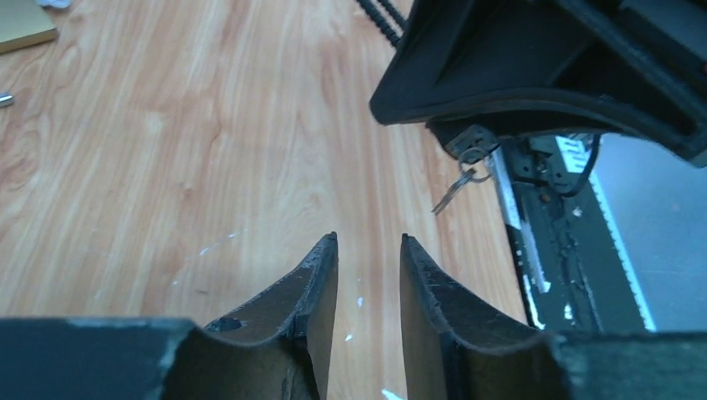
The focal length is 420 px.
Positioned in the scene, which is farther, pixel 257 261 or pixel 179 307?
pixel 257 261

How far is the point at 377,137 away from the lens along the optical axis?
376 millimetres

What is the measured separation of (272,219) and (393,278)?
98 millimetres

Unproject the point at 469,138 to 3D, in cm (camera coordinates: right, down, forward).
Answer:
(4.5, -2.4, 16.0)

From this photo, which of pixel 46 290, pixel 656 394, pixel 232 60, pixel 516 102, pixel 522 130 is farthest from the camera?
pixel 232 60

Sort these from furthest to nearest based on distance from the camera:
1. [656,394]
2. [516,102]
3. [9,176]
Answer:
1. [9,176]
2. [516,102]
3. [656,394]

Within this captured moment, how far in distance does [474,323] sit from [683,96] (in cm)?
6.4

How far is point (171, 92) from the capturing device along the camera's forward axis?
0.334 meters

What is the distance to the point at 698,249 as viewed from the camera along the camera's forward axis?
1.410 feet

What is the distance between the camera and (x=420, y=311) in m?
0.086

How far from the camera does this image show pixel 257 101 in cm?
35.5

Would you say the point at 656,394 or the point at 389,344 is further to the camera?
the point at 389,344

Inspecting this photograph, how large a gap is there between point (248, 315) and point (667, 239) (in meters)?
0.492

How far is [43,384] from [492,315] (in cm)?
7.0

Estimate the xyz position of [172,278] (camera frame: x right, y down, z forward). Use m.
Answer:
(-0.112, 0.049, 0.265)

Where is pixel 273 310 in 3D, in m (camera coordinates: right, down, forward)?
(-0.015, 0.021, 0.082)

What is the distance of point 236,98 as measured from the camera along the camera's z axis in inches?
13.81

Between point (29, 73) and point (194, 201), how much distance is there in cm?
15.3

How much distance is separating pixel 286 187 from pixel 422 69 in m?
0.189

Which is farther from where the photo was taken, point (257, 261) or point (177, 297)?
point (257, 261)

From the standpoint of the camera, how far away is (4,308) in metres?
0.232

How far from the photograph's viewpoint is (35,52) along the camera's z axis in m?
0.316

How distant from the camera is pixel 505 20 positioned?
127 mm
